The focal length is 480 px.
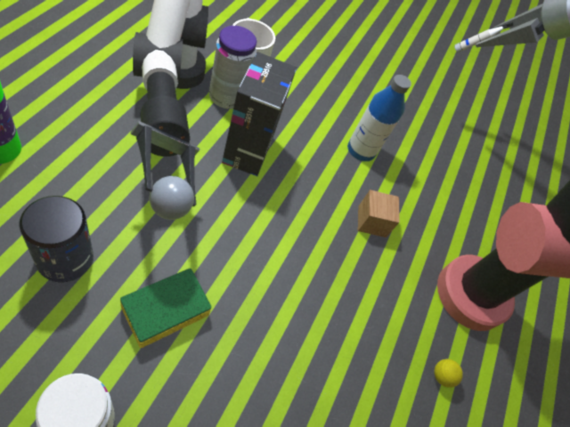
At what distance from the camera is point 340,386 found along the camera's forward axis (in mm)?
670

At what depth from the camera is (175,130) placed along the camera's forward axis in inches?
25.83

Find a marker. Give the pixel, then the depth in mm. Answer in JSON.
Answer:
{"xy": [476, 39], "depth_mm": 861}

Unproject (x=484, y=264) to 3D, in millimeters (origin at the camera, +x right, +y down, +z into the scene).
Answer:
(302, 77, 718)

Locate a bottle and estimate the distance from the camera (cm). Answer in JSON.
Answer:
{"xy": [378, 120], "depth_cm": 81.6}

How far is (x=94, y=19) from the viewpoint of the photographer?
0.929 meters

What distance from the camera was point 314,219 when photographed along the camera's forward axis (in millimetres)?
808

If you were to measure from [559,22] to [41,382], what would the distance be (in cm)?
87.1

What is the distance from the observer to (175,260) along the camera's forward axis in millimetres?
709

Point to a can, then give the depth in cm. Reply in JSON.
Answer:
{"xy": [57, 237], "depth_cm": 56.9}

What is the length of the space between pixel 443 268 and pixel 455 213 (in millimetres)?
134

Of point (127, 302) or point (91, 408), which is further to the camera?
point (127, 302)

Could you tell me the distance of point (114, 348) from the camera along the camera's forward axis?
624 mm

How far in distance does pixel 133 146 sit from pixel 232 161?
165 mm

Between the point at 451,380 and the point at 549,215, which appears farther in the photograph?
the point at 451,380

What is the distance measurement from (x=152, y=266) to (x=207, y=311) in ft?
0.365

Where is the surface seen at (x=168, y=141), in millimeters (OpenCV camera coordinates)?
(-161, -99, 661)

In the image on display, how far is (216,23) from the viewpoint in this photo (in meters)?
1.010

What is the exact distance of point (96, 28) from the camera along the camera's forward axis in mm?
916

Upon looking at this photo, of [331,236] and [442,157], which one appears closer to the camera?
[331,236]
